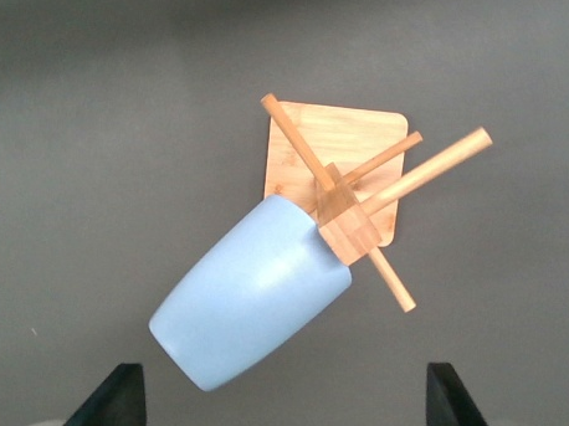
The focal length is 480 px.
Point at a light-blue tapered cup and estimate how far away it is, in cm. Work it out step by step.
Position in the image: (272, 273)
Edges: (209, 251), (286, 339)
Span in pixels = √((286 - 209)² + (339 - 251)²) = 117 px
Physical span ≈ 6.9 cm
Distance from the camera = focal length × physical span / span in pixels = 480 × 6.9 / 117 = 28.3 cm
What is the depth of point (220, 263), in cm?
27.9
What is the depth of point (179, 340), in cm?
26.5
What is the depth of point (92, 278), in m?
0.61
